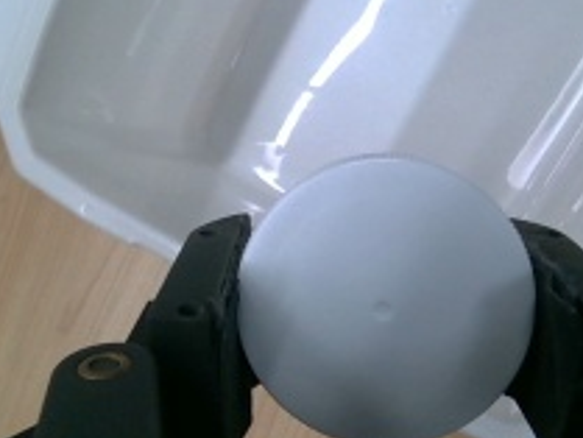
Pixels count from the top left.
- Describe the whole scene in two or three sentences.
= A black gripper holds a round, pale grey object with a smooth face and a small mark near its middle. Behind it is a shiny, whitish container with a raised rim. Part of a light brown surface with a wood-like grain shows at the lower left.
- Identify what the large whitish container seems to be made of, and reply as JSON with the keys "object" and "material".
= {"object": "container", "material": "plastic"}
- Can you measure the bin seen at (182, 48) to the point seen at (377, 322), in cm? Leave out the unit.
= 20.3
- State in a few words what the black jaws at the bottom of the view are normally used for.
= Gripping and holding objects.
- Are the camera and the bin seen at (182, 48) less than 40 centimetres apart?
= Yes.
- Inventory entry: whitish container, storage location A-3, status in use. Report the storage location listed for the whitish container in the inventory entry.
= The storage location listed is A-3.
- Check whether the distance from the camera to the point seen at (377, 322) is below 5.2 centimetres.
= No.
